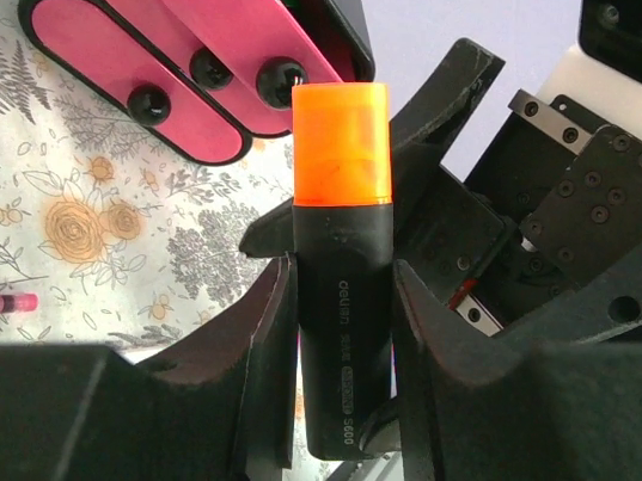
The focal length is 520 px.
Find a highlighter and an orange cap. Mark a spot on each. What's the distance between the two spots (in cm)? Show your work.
Highlighter: at (343, 224), depth ~ 13.7 cm
Orange cap: at (340, 110), depth ~ 13.6 cm
Offset in the image plane ~ 3.0 cm
Depth offset = 13.7 - 13.6 = 0.1 cm
Total distance = sqrt(offset in the image plane**2 + depth offset**2) = sqrt(3.0**2 + 0.1**2) = 3.0 cm
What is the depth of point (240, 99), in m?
0.396
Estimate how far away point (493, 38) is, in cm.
66.5
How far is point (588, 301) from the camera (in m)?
0.141
